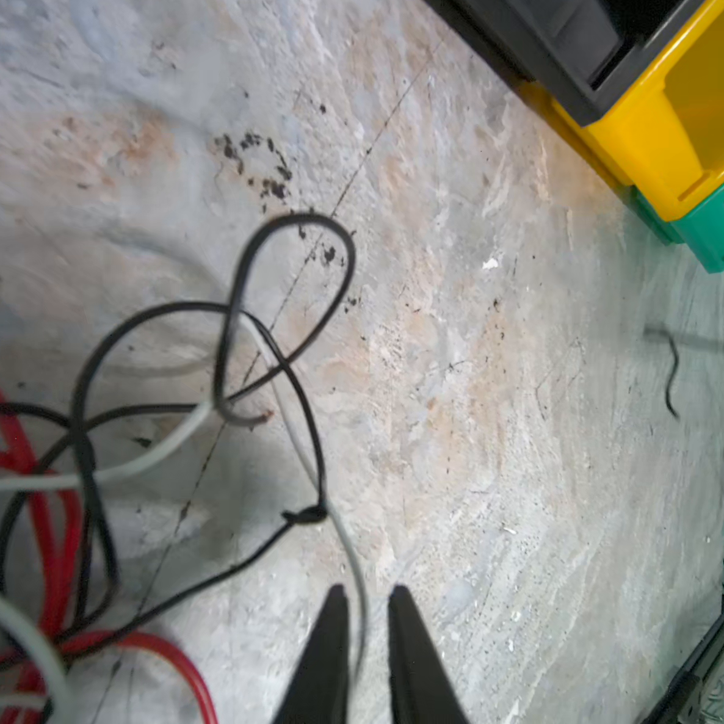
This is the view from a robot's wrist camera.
Operator: If this photo were placed immediately to the right of another photo, would the yellow bin at column 683, row 152 be closer to the join than to this photo's outer edge?
Robot: no
Operator: If someone blew on the yellow bin at column 683, row 152 from the side facing the middle of the photo, which way would it drift in the image, right or left?
Robot: right
